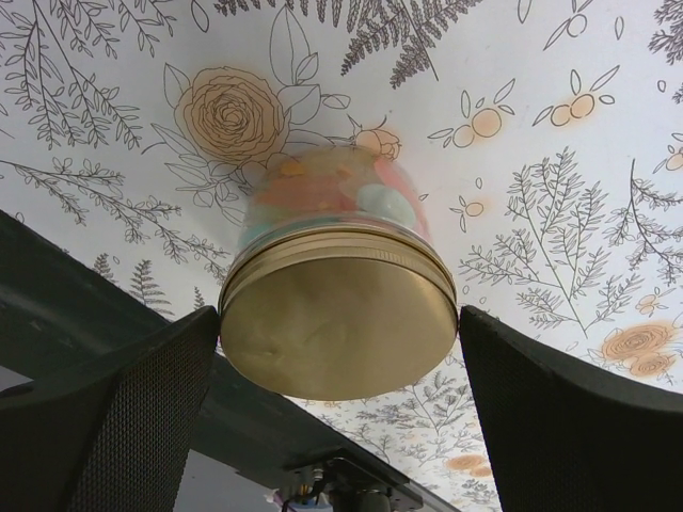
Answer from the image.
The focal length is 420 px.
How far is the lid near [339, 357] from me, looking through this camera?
Around 14.7 centimeters
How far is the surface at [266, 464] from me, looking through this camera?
Around 40.6 centimeters
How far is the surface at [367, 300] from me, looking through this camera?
Around 13.0 centimeters
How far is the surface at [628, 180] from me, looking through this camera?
Around 18.6 centimeters
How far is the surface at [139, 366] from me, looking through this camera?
Around 9.1 centimeters
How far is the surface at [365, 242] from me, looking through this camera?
Around 12.3 centimeters
